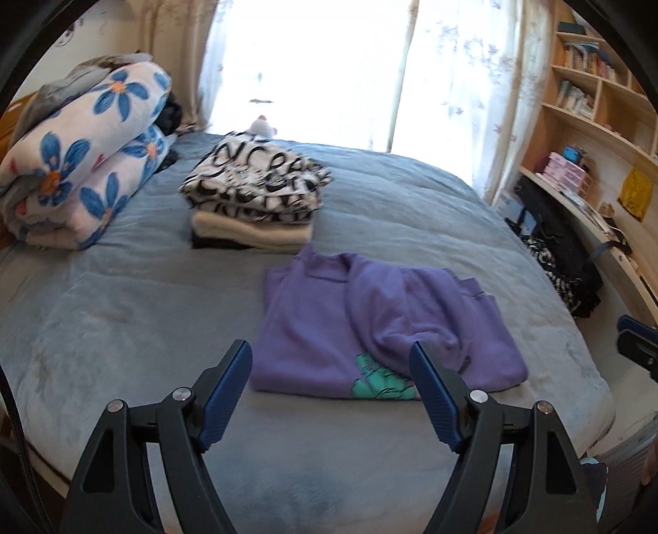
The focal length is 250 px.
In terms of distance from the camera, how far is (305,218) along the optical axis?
1.600 feet

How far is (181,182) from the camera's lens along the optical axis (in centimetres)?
67.4

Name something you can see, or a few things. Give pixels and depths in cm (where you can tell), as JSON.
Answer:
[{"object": "grey-blue bed", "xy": [144, 312], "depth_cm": 34.4}, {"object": "rolled blue-flowered quilt", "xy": [78, 164]}, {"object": "purple sweatshirt", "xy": [370, 325], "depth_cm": 39.0}, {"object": "desk", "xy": [584, 213]}]

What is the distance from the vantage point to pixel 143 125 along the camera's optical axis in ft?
1.779

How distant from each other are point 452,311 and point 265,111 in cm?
134.8

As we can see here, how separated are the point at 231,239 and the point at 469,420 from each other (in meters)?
0.504

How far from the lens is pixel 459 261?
61.8 cm

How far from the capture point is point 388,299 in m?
0.407

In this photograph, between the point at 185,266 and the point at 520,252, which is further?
the point at 520,252

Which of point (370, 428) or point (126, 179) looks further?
point (126, 179)

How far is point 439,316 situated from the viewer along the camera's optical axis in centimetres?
43.2

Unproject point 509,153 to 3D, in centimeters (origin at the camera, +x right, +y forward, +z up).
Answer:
(109.4, 109.9, 77.2)

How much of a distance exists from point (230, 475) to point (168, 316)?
0.862 ft

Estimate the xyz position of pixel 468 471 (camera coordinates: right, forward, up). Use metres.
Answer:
(0.035, 0.042, -0.047)

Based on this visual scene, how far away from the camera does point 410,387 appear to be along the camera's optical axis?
1.059 ft

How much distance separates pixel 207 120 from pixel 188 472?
151.7cm

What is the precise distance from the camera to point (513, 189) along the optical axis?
44.44 inches

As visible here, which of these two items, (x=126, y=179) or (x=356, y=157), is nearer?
(x=126, y=179)
